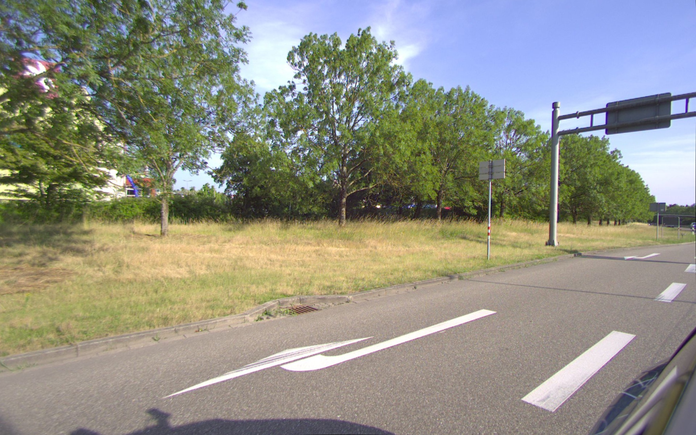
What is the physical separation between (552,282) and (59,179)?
2716cm

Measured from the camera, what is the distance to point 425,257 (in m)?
12.3

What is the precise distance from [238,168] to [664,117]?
1037 inches

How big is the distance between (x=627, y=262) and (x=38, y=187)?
29511 millimetres

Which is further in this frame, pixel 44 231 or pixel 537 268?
pixel 44 231

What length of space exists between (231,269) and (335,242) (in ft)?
19.2

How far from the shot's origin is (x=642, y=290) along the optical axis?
24.5 feet

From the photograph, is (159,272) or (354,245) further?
(354,245)

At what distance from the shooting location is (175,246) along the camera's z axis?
11153mm

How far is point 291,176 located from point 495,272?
462 inches

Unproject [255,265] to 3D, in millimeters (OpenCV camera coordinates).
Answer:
(-2319, 1318, 9483)

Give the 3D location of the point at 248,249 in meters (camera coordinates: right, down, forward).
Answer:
(-3.04, 1.11, 11.53)

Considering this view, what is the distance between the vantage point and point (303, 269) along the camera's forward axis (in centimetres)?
923

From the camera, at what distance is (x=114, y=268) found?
8422 mm

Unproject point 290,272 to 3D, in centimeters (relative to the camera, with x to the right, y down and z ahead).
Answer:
(-129, 139, 878)

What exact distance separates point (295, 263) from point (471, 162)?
73.1ft

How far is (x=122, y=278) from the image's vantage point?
7380 mm

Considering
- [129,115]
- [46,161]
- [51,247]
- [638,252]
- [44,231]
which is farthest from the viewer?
[46,161]

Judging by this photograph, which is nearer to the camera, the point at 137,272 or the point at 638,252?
the point at 137,272

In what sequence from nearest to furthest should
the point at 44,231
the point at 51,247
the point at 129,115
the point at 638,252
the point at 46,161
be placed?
the point at 129,115
the point at 51,247
the point at 44,231
the point at 638,252
the point at 46,161

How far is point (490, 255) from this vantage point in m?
12.9

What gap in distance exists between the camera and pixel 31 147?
67.9ft

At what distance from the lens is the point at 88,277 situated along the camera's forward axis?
7.66 m
